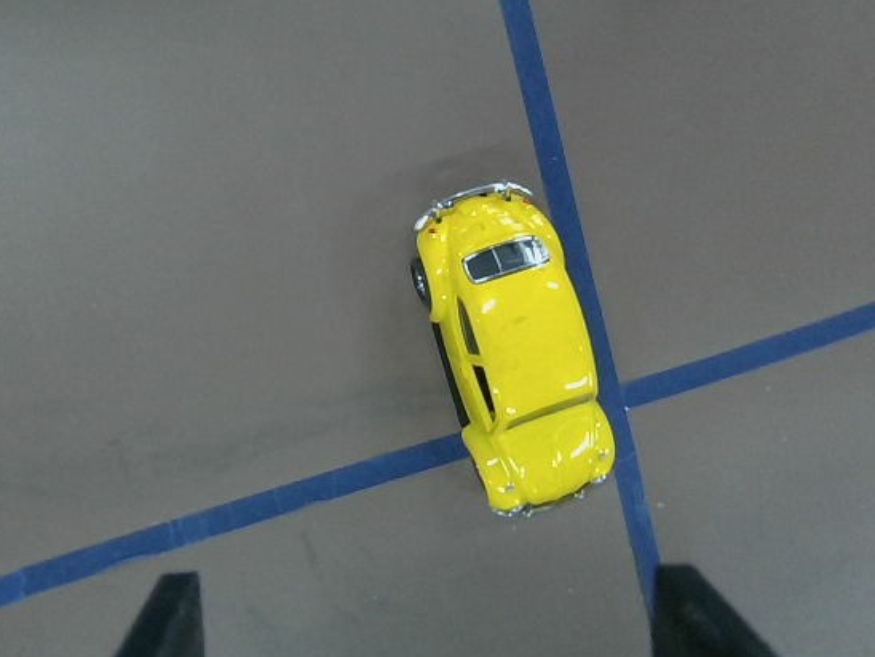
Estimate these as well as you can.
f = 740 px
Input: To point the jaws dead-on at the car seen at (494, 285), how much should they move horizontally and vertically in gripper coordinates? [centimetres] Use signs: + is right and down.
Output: (2.7, -5.9)
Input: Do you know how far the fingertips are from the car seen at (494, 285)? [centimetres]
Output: 9.9
